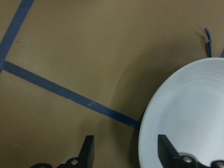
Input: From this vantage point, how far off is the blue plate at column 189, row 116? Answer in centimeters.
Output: About 22.2 cm.
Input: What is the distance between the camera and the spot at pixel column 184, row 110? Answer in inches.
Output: Roughly 8.6 in.
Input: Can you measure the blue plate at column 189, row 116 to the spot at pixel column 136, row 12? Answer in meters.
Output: Best guess: 0.154 m.
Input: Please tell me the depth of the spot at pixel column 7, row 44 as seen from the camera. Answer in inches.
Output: It's 6.6 in away.
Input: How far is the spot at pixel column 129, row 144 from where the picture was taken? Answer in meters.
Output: I'd estimate 0.208 m.
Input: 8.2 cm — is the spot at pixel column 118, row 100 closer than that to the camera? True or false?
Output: False
